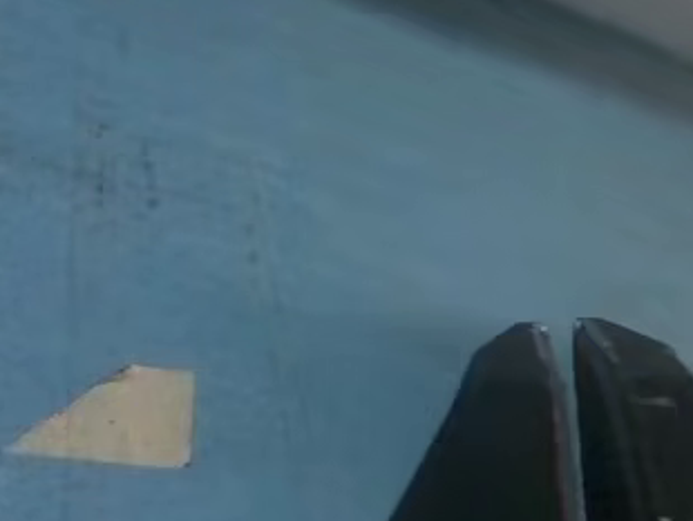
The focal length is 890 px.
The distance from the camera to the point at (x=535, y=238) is 310 millimetres.
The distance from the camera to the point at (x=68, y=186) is 226 millimetres.
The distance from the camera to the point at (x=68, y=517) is 151 millimetres.
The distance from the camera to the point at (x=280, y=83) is 327 millimetres.
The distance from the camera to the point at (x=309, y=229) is 254 millimetres.
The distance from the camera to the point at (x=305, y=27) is 387 millimetres.
